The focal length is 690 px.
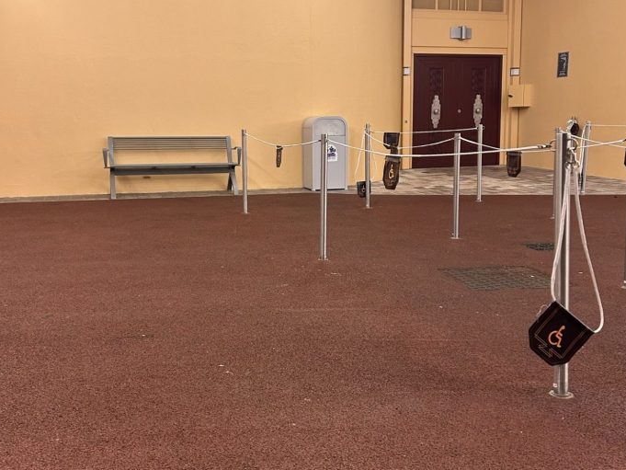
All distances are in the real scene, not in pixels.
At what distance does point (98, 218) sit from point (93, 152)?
2.68 metres

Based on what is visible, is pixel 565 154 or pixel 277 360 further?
pixel 277 360

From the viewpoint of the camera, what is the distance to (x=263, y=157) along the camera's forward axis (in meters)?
11.6

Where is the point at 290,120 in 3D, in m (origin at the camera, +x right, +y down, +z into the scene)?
(-0.37, -1.91, 11.62)

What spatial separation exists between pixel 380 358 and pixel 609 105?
1033 centimetres

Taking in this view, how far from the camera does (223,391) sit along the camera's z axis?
3117 millimetres

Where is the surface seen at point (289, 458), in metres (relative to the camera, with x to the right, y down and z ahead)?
(-0.09, 0.81, 2.50)

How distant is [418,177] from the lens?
43.3 feet

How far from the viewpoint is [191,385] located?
10.4 ft

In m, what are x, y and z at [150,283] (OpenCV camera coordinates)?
(-1.21, 0.36, 5.15)

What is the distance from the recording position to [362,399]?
3025 mm

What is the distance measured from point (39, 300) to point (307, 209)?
4957 millimetres

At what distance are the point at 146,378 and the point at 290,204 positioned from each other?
21.7ft

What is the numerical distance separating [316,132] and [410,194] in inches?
70.3

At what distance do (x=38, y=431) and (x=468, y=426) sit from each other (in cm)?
169

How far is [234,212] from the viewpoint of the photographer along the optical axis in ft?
29.8

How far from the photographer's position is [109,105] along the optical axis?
1080 cm

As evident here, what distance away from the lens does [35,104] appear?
1055cm

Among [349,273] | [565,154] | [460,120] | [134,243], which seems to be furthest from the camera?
[460,120]

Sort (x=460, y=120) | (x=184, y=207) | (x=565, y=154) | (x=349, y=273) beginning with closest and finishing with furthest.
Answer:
(x=565, y=154)
(x=349, y=273)
(x=184, y=207)
(x=460, y=120)

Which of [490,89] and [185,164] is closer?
[185,164]

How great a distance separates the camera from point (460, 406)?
9.66 feet

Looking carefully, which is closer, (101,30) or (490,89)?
(101,30)
